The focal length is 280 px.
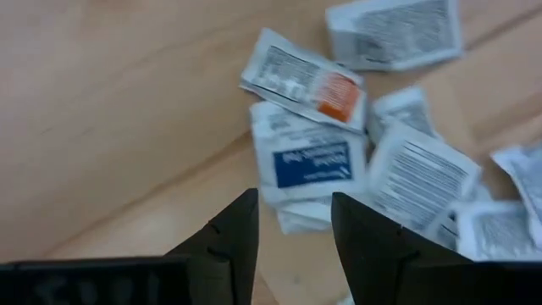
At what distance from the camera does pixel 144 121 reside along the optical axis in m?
0.139

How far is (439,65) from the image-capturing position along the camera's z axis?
0.428 feet

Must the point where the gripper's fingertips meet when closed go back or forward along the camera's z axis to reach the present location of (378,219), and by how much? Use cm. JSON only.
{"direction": "back", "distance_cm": 2.9}

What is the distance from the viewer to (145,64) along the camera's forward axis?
0.134 m

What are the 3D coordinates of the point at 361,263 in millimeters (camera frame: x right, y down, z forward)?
(25, 31, 79)

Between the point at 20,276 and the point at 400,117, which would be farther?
the point at 400,117

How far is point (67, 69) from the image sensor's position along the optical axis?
13.5 cm

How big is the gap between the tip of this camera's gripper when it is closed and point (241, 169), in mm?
45

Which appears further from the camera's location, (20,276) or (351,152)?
(351,152)

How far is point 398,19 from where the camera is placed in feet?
0.403

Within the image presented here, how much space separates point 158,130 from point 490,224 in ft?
0.581

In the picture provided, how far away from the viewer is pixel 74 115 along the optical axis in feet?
0.458

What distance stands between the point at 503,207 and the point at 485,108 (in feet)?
0.168

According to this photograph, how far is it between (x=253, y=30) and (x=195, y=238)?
0.330ft

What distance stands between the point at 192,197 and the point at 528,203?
17.0 cm

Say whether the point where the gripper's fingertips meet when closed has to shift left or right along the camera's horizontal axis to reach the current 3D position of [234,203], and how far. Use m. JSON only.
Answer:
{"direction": "left", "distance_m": 0.023}

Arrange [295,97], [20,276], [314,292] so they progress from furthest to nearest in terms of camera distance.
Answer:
1. [314,292]
2. [295,97]
3. [20,276]

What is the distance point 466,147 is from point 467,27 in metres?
0.057

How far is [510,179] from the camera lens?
136 millimetres

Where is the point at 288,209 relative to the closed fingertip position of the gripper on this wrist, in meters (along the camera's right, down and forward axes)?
(-0.002, 0.010, 0.037)

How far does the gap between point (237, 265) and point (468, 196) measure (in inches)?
5.10

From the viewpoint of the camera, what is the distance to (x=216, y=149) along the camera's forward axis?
0.142 metres

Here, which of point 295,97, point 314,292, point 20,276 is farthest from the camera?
point 314,292

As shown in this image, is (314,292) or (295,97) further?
(314,292)

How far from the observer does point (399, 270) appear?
0.060 metres

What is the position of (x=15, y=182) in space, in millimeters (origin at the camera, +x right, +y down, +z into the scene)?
(-141, 15, 148)

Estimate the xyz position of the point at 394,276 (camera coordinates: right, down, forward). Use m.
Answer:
(0.028, 0.028, 0.062)
